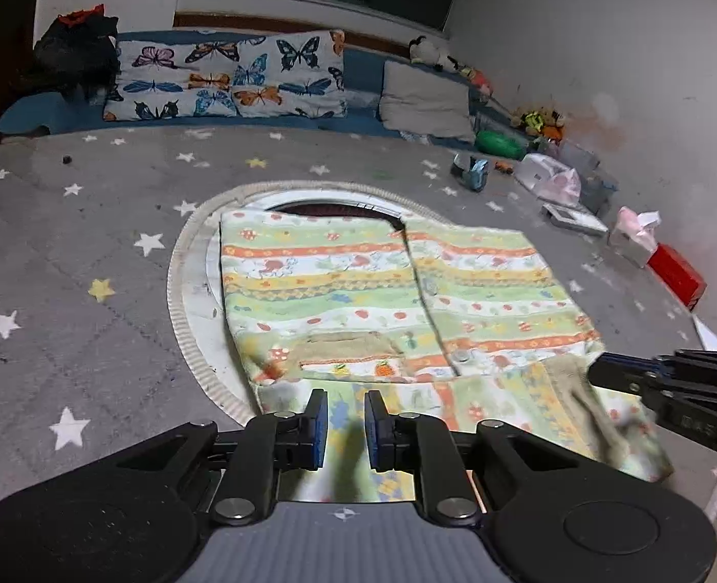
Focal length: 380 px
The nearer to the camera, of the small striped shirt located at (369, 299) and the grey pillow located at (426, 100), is the small striped shirt.
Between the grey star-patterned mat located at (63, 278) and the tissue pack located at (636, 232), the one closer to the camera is the grey star-patterned mat.
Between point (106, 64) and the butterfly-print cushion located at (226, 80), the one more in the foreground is point (106, 64).
